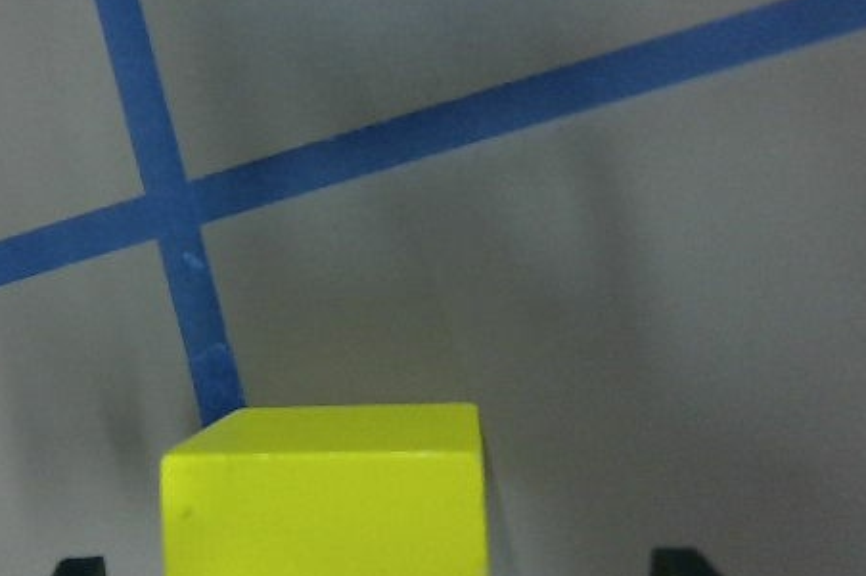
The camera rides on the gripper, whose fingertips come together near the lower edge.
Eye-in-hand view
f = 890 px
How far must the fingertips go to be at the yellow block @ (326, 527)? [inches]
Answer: 1.3
